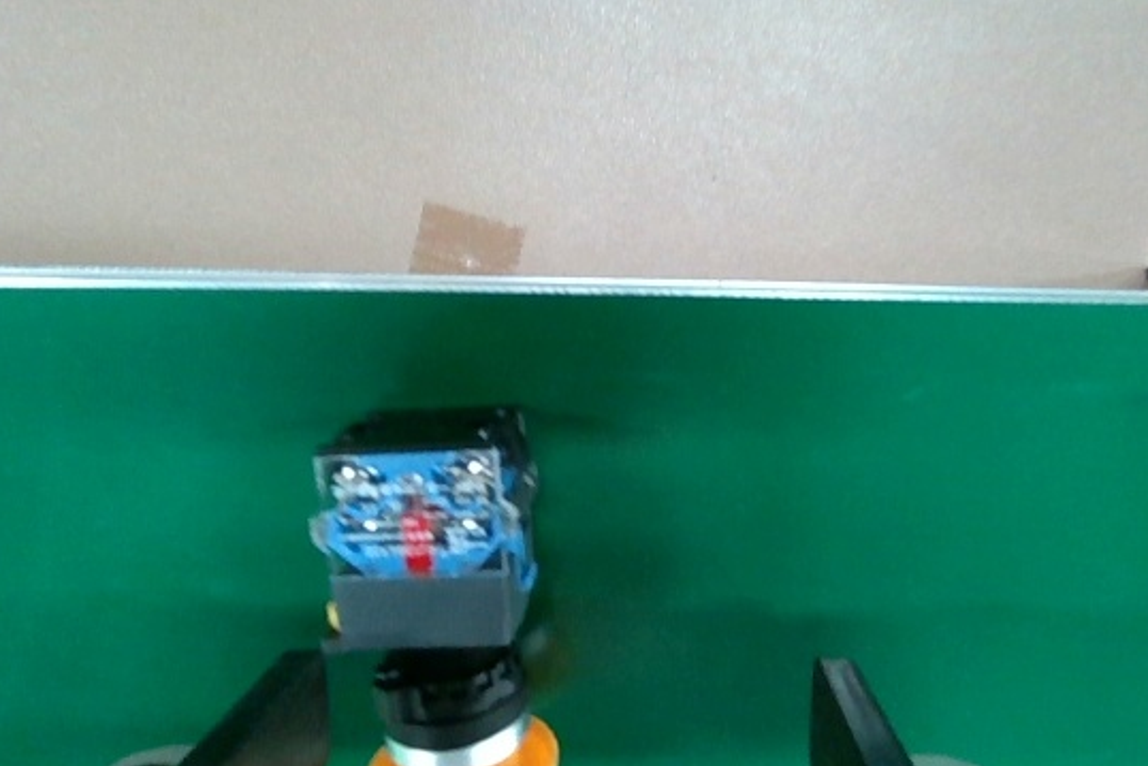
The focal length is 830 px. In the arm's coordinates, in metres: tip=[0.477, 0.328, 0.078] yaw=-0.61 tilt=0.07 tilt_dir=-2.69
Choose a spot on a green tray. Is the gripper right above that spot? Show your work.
Green tray: at (1035, 511)
Spot straight below the gripper: (581, 649)
Error right in the image ~ 0.093 m
Error up in the image ~ 0.031 m
Image right, in the arm's axes = (cos(yaw), sin(yaw)) = (cos(-0.61), sin(-0.61)) = (0.820, -0.573)
Image up, in the arm's axes = (-sin(yaw), cos(yaw)) = (0.573, 0.820)
Move = error right * image right + error up * image up = 0.093 * (0.820, -0.573) + 0.031 * (0.573, 0.820) = (0.094, -0.028) m
New position = tip + move = (0.477, 0.328) + (0.094, -0.028) = (0.571, 0.300) m
Distance to move = sqrt(0.094**2 + (-0.028)**2) = 0.098 m
Lined up (within 0.02 m)? 0.098 >= 0.02, so no
